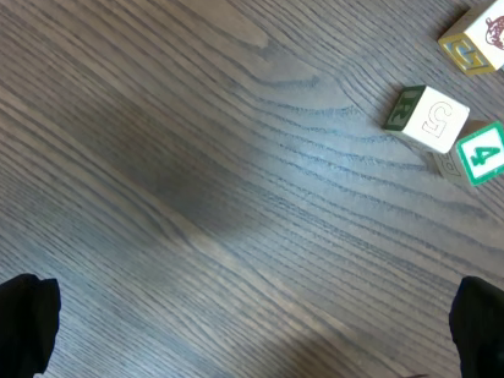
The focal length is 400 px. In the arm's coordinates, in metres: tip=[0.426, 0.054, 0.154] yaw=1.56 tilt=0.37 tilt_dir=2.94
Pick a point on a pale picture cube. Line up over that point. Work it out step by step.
Pale picture cube: pixel (427, 119)
Going straight down, the gripper lands at: (218, 189)
Gap right in the picture: about 0.117 m
Gap up in the picture: about 0.046 m
Picture right, in the arm's axes = (cos(yaw), sin(yaw)) = (cos(1.56), sin(1.56)) = (0.011, 1.000)
Picture up, in the arm's axes = (-sin(yaw), cos(yaw)) = (-1.000, 0.011)
Move = gap right * picture right + gap up * picture up = 0.117 * (0.011, 1.000) + 0.046 * (-1.000, 0.011) = (-0.045, 0.118) m
Target = tip + move = (0.426, 0.054) + (-0.045, 0.118) = (0.381, 0.172) m
Length of the move = sqrt((-0.045)^2 + 0.118^2) = 0.126 m
Lined up to begin with (within 0.02 m)? 0.126 >= 0.02, so no
